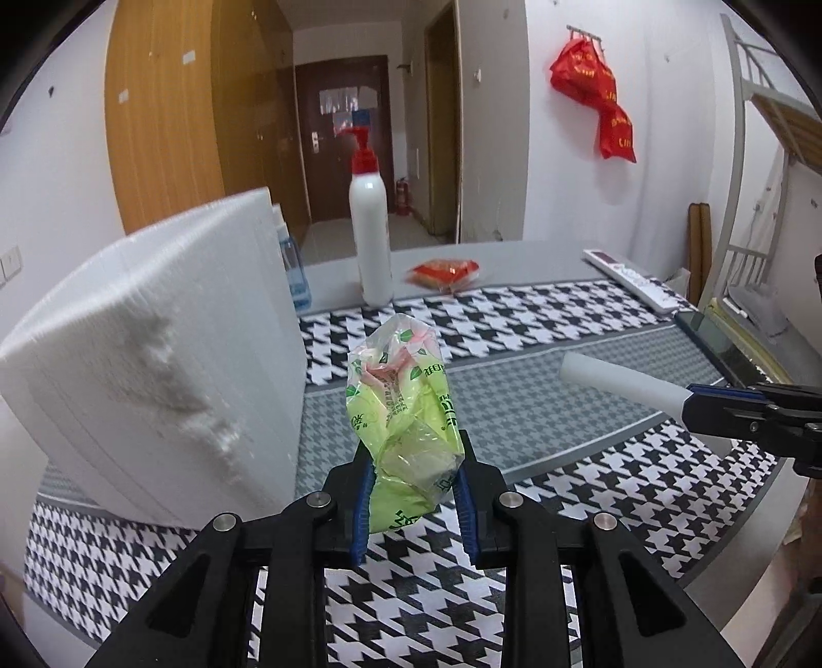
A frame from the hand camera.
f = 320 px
Pulled directly away from the camera, would the wooden wardrobe located at (x=221, y=131) lead the way ahead of the green plastic packet located at (x=398, y=397)?
[1] no [2] yes
[2]
If the green plastic packet located at (x=398, y=397) is dragged toward the wooden wardrobe located at (x=221, y=131), which side of the green plastic packet located at (x=398, y=397) leads, right or left?
[1] right [2] left
[2]
Which side of the wooden wardrobe located at (x=221, y=131), right or left from the camera's view, is nearer to the green plastic packet located at (x=398, y=397) for a hand to reach in?
[1] right [2] left
[1]
Imagine walking toward the camera from a point far beyond both objects along its line of sight. Which would you reach first, the green plastic packet located at (x=398, y=397) or the wooden wardrobe located at (x=221, y=131)?
[1] the wooden wardrobe [2] the green plastic packet
[1]
If the white foam box located at (x=155, y=374) is the target, which direction of camera turn would correct the aim, right or left?
[1] left [2] right
[1]
